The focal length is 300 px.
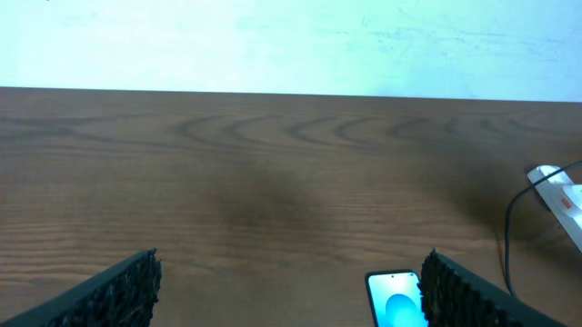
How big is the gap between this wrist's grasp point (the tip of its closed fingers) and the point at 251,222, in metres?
0.347

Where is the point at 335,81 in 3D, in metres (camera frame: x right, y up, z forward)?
(0.085, 0.168, 0.601)

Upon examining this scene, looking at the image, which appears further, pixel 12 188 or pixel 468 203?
pixel 468 203

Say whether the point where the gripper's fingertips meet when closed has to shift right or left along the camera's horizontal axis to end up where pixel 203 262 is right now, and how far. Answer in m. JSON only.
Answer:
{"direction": "left", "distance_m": 0.118}

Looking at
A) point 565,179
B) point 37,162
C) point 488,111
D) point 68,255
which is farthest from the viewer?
point 488,111

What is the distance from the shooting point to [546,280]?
0.437 metres

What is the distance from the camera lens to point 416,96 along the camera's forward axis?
662 mm

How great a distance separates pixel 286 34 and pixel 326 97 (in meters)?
0.162

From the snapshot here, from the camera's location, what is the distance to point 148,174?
45.8 cm

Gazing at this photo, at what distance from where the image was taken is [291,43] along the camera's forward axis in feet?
1.711

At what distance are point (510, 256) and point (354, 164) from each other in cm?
27.9

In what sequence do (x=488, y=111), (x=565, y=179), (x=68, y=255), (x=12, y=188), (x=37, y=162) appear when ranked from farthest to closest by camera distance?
(x=488, y=111) → (x=565, y=179) → (x=37, y=162) → (x=12, y=188) → (x=68, y=255)

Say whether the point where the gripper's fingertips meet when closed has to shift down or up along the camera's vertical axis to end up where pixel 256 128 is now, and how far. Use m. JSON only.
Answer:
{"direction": "up", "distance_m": 0.099}

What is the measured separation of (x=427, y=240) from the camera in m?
0.453

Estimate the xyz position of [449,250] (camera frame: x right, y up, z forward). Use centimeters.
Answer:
(23.8, -13.2, 44.7)

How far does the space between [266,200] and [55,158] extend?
13.23 inches

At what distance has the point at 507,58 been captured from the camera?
1.981 feet

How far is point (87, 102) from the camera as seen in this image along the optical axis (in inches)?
20.89

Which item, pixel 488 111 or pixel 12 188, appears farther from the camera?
pixel 488 111

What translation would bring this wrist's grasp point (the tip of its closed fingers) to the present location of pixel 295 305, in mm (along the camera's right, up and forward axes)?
(3, -146, 278)

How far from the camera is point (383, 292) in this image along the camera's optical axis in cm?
39.0

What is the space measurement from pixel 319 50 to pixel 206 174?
0.985 feet

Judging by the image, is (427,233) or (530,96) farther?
(530,96)

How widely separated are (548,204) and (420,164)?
229 mm

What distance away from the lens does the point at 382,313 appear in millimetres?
375

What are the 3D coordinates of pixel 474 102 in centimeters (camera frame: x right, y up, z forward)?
(42.0, 14.4, 68.1)

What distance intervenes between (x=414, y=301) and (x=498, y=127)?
1.509 ft
